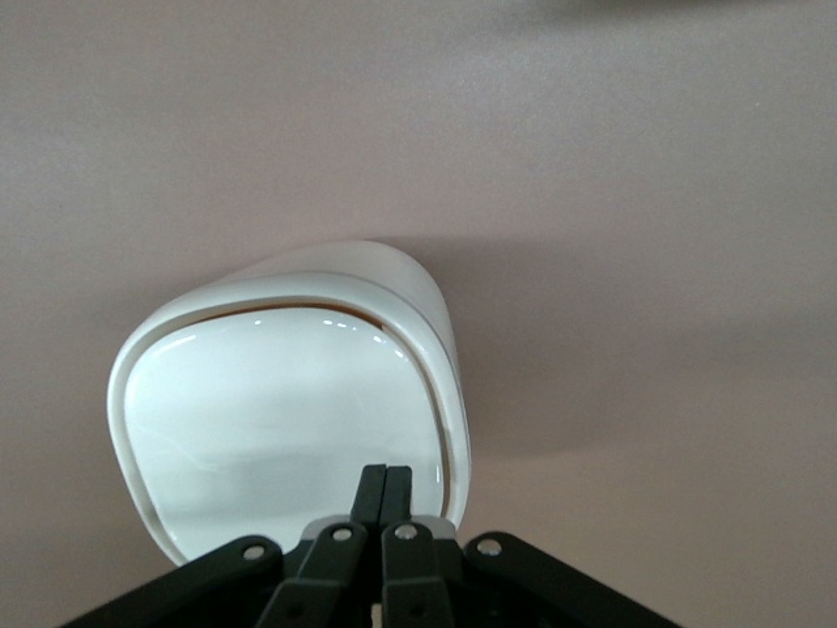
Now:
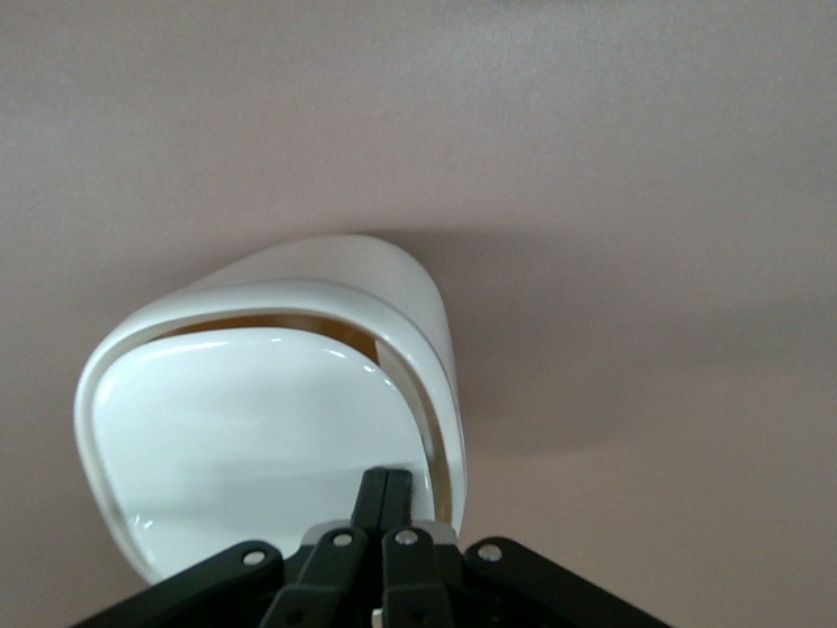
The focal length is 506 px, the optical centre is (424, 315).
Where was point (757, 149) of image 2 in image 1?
[739, 168]
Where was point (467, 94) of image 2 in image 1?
[468, 117]
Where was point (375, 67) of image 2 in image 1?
[384, 91]
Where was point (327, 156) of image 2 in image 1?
[337, 173]
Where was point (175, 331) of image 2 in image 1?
[199, 320]
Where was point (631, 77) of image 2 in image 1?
[620, 102]
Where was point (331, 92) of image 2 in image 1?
[342, 114]
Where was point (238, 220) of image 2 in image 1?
[252, 232]
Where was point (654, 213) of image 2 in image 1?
[644, 228]
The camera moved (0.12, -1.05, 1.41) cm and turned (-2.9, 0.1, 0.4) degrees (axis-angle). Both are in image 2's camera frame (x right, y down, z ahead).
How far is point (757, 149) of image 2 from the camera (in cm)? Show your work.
Match in image 1: (739, 168)
Lens distortion: small
Corrected for the turn = (739, 168) rotated by (2.9, -0.1, -0.4) degrees = (742, 138)
Disparity in x = 742 - 757 = -15 px
Pixels from centre = 742 - 424 = 318 px
Depth = (focal length * move right - pixels from centre * move ahead) / disparity = (506 * 0.12 - 318 * 1.41) / (-15) = (60.72 - 448.38) / (-15) = -387.66 / (-15) = 25.8 cm
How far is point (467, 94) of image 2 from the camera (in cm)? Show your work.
Match in image 1: (468, 117)
Lens distortion: small
Corrected for the turn = (468, 117) rotated by (2.9, -0.1, -0.4) degrees = (467, 87)
Disparity in y = 87 - 94 = -7 px, too small to triangulate
Depth ≈ 25.2 cm
